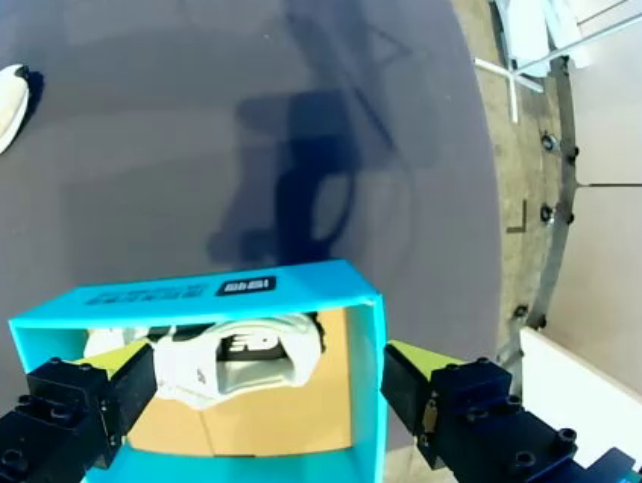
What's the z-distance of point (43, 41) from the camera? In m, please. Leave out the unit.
0.284
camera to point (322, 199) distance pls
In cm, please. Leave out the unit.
37.1
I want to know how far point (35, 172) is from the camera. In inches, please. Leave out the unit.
12.4
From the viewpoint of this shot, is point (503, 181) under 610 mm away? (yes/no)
No.
